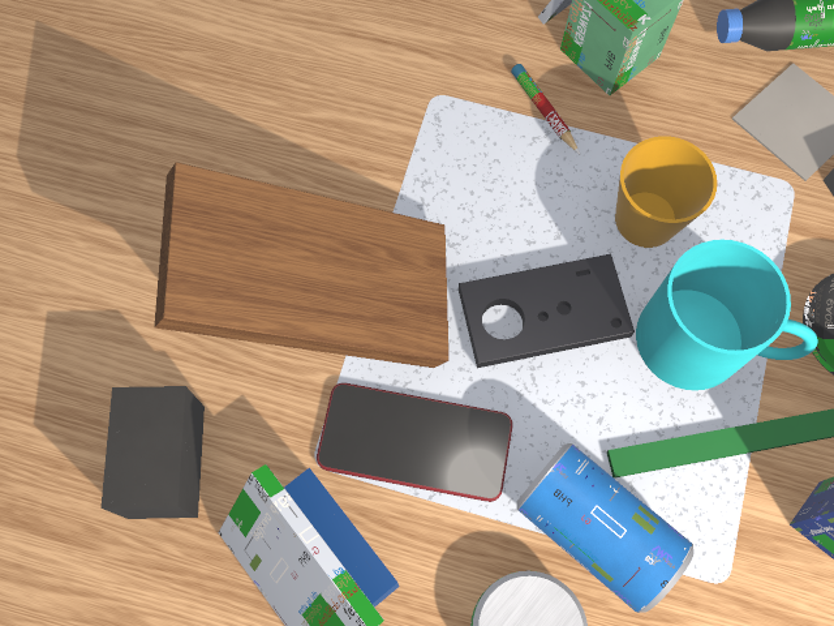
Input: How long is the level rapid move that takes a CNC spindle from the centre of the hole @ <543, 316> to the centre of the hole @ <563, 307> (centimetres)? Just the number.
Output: 1.9
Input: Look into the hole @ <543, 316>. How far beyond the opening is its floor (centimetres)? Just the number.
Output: 0.9
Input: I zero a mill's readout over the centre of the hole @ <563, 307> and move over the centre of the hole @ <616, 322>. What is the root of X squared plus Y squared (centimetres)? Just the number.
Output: 4.5
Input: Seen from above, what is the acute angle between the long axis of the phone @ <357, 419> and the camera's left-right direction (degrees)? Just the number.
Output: 11
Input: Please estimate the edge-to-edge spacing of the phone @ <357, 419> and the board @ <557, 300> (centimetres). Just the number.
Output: 3.4
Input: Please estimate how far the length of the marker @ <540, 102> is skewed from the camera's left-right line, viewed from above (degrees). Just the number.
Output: 59
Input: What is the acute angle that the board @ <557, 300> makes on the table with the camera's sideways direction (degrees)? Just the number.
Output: 12
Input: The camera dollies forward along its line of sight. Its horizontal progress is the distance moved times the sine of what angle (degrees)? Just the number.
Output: 19
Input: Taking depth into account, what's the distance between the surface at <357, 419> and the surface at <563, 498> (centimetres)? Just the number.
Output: 18.0
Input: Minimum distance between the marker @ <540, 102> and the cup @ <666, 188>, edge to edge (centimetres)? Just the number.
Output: 5.4
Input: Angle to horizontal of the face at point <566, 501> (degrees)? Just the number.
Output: 19
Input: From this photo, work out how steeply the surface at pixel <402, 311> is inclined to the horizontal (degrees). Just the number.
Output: 30
